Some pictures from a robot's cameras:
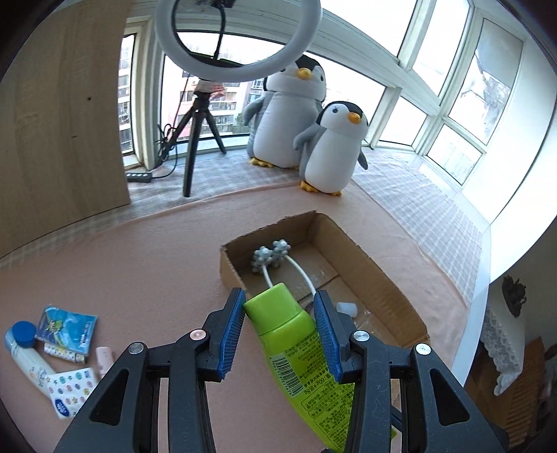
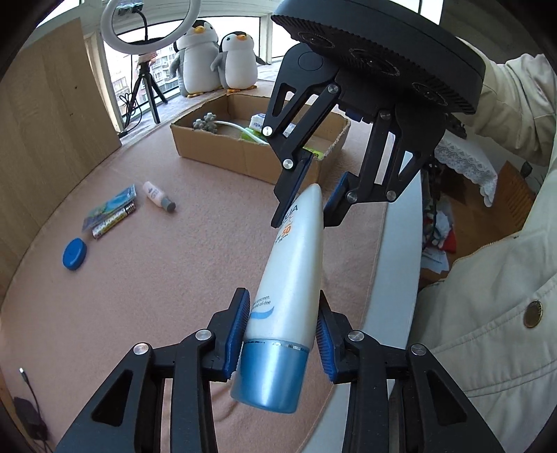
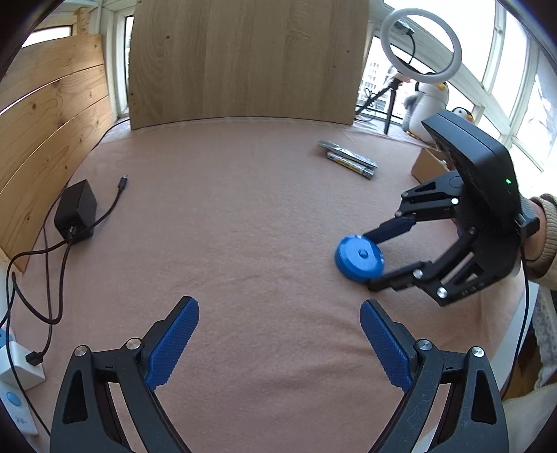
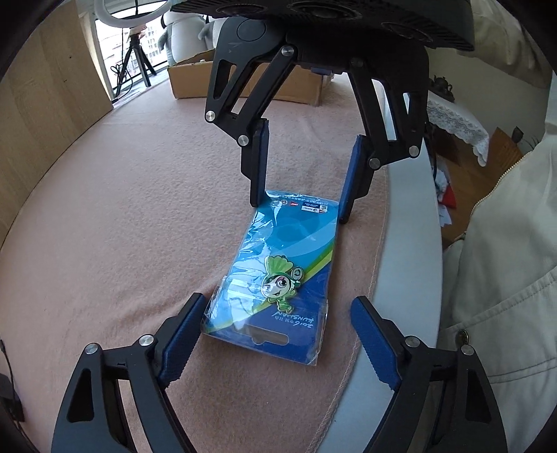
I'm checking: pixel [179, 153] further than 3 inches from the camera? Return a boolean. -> true
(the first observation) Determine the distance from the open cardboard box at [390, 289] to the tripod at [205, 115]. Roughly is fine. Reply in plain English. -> The 3D distance between the open cardboard box at [390, 289] and the tripod at [205, 115] comes to 16 inches.
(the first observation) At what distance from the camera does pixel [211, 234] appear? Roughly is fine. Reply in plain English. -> From the lens, pixel [211, 234] is about 13 inches away.
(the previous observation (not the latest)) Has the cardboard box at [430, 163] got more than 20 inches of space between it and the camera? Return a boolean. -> false
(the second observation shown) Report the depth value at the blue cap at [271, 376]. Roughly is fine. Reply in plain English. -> The depth of the blue cap at [271, 376] is 3 inches.
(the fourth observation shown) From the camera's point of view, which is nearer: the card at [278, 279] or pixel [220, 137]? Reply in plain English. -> Out of the card at [278, 279] and pixel [220, 137], closest to the camera is the card at [278, 279].
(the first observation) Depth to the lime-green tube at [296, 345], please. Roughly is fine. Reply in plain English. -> The lime-green tube at [296, 345] sits 4 inches from the camera.
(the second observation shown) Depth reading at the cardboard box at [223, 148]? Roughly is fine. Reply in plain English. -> From the lens, the cardboard box at [223, 148] is about 11 inches away.
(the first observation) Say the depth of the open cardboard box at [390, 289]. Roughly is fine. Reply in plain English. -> Seen from the camera, the open cardboard box at [390, 289] lies at a depth of 10 inches.
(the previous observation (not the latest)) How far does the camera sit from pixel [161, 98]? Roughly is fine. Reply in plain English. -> The distance between the lens and pixel [161, 98] is 13 inches.
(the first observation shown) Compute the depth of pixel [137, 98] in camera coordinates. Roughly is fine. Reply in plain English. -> The distance from the camera to pixel [137, 98] is 11 inches.
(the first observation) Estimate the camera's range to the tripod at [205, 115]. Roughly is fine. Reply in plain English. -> The scene depth at the tripod at [205, 115] is 13 inches.
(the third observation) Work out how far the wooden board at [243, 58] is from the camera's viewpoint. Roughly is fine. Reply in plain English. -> The depth of the wooden board at [243, 58] is 13 inches.
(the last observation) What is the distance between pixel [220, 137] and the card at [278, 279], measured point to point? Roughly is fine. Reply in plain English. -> The real-world distance between pixel [220, 137] and the card at [278, 279] is approximately 7 inches.
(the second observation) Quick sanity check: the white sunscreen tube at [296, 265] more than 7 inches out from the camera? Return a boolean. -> false
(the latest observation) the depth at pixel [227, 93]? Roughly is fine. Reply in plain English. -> From the lens, pixel [227, 93] is about 4 inches away.
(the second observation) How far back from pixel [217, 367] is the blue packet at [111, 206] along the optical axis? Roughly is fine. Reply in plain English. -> Behind pixel [217, 367], at a greater camera distance, sits the blue packet at [111, 206], by 8 inches.
